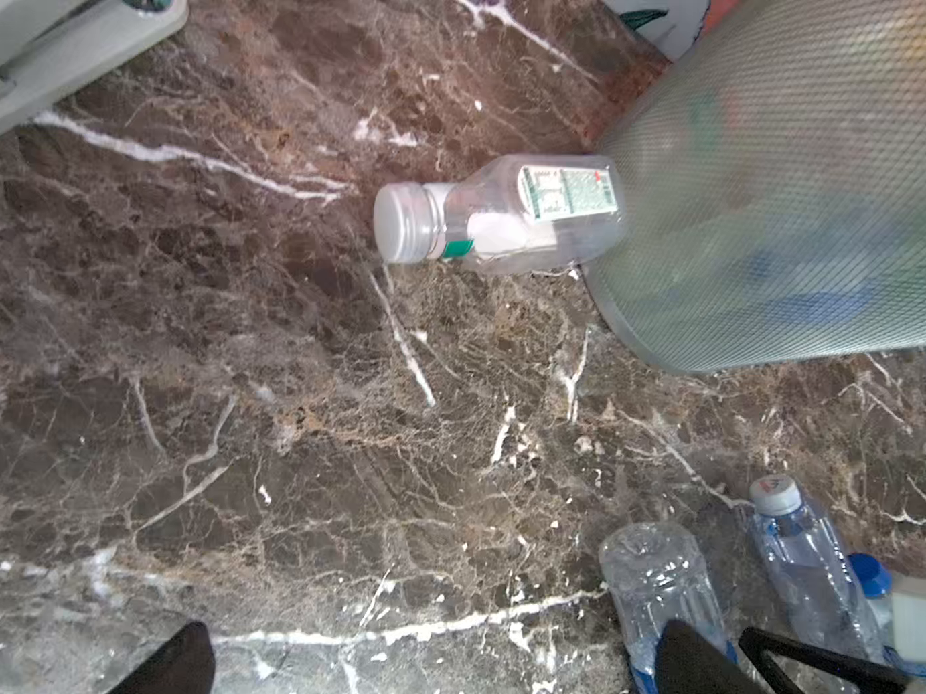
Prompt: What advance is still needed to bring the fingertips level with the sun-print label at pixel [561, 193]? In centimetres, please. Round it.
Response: 23 centimetres

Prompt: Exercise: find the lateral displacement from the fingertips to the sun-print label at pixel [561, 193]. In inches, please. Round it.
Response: right: 3 inches

